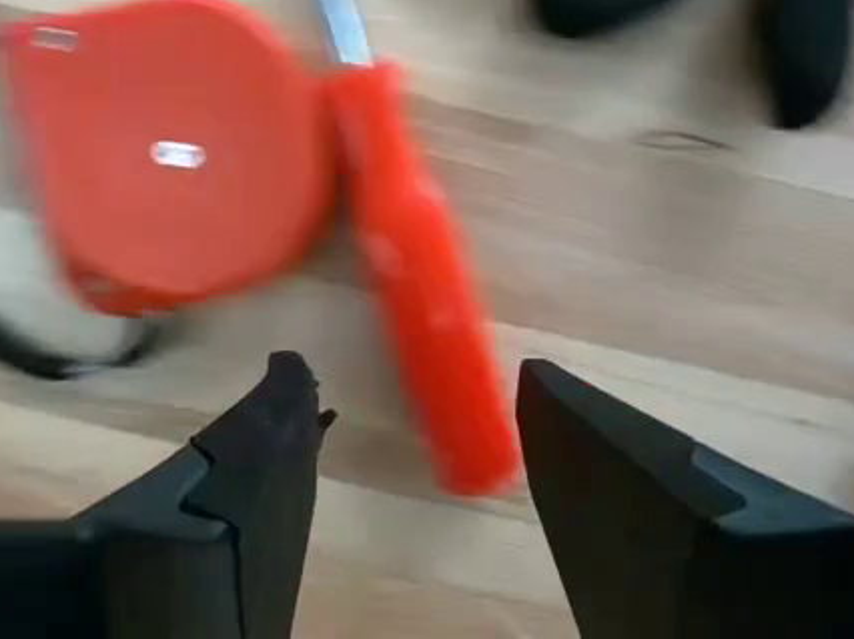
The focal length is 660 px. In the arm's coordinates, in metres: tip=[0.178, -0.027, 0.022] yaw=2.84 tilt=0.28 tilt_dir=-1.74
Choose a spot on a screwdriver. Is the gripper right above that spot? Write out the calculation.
Screwdriver: pixel (403, 227)
Going straight down, the gripper lands at: (423, 366)
Gap right in the picture ≈ -0.004 m
Gap up in the picture ≈ 0.027 m
Picture right, in the arm's axes = (cos(yaw), sin(yaw)) = (cos(2.84), sin(2.84)) = (-0.955, 0.297)
Picture up, in the arm's axes = (-sin(yaw), cos(yaw)) = (-0.297, -0.955)
Move = gap right × picture right + gap up × picture up = -0.004 × (-0.955, 0.297) + 0.027 × (-0.297, -0.955) = (-0.004, -0.027) m
New position = tip + move = (0.178, -0.027) + (-0.004, -0.027) = (0.174, -0.054) m
Length of the move = √((-0.004)² + (-0.027)²) = 0.027 m
Lined up (within 0.02 m)? 0.027 ≥ 0.02, so no
